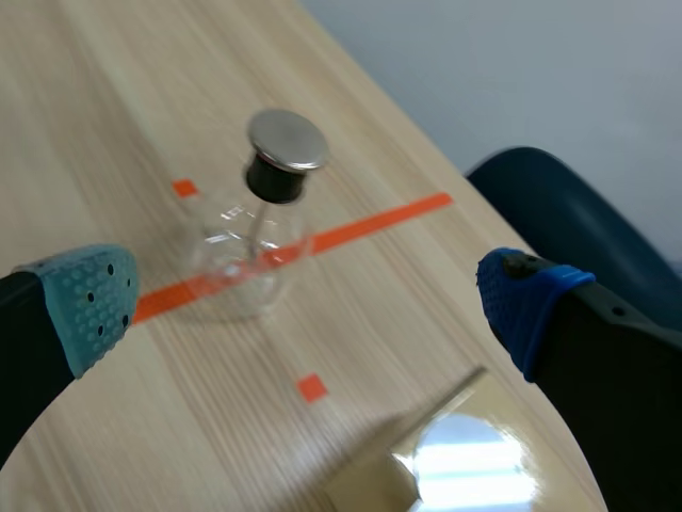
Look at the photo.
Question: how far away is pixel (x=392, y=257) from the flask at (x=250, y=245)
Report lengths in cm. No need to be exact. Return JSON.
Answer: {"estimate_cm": 15}

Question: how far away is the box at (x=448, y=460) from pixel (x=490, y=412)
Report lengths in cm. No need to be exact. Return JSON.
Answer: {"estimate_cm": 5}

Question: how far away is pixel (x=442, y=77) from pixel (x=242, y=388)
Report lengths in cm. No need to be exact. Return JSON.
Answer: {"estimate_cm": 94}

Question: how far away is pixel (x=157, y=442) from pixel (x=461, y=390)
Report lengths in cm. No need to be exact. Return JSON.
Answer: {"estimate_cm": 20}

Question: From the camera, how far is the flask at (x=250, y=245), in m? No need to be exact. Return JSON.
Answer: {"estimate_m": 0.38}

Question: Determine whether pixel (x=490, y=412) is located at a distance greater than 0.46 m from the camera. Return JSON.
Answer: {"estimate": false}

